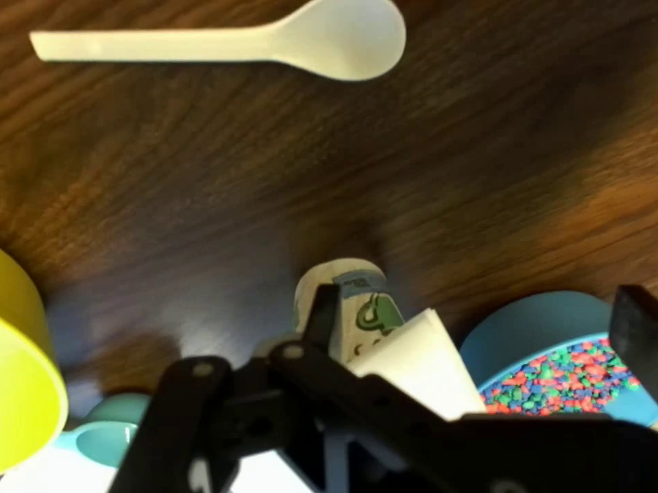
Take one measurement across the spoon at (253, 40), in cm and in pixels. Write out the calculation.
Actual size ≈ 14.8 cm
Opposite edges: (30, 40), (406, 40)
Size in pixels = 406 − 30 = 376 px
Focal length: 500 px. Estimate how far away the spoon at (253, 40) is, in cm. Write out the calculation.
Depth = focal length × actual size ÷ size in pixels = 500 × 14.8 ÷ 376 = 19.7 cm
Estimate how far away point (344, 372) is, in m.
0.104
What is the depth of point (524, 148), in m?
0.273
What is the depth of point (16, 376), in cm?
29.3
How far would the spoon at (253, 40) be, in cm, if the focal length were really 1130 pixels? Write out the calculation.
Depth = focal length × actual size ÷ size in pixels = 1130 × 14.8 ÷ 376 = 44.5 cm
